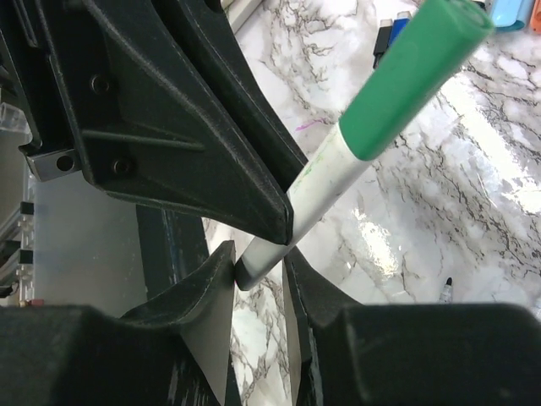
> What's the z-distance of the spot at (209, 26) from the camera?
4.2 inches
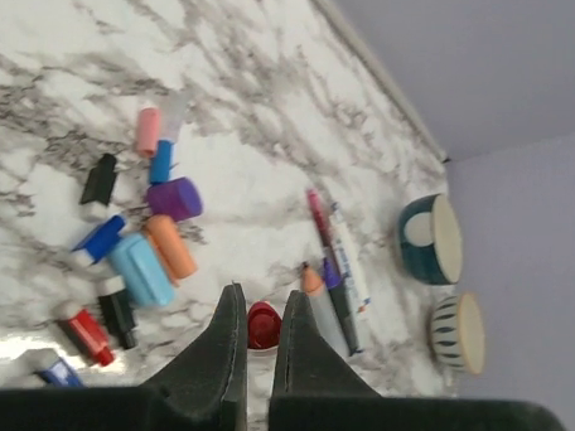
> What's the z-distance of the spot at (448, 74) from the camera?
28.6 inches
